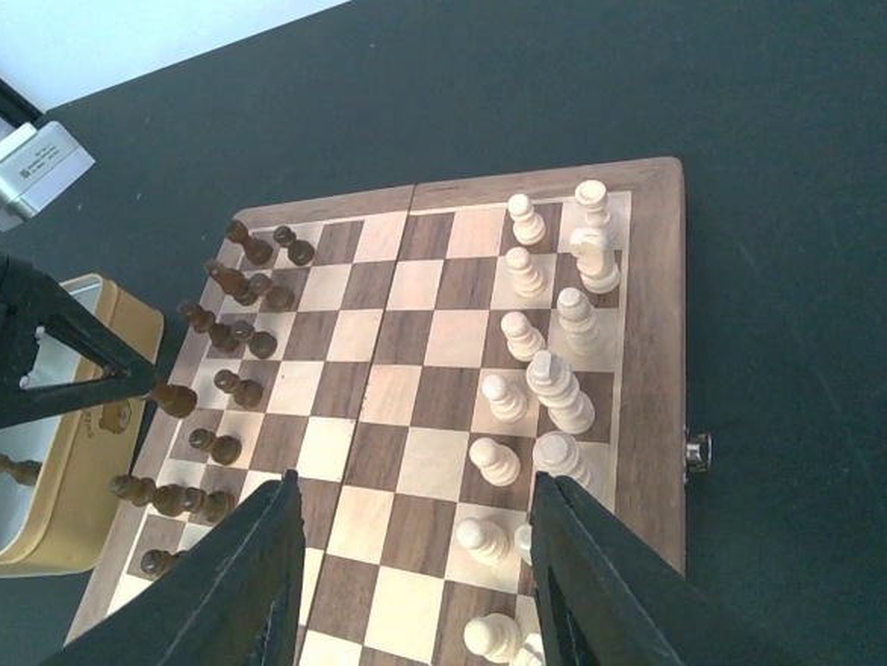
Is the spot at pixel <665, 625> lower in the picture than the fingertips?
Yes
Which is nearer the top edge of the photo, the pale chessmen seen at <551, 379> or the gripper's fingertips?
The pale chessmen seen at <551, 379>
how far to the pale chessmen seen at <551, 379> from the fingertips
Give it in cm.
12.0 cm
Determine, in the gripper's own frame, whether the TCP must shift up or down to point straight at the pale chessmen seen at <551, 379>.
Down
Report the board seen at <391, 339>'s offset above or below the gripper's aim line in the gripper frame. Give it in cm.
Down 7.7 cm
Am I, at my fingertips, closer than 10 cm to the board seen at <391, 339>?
No
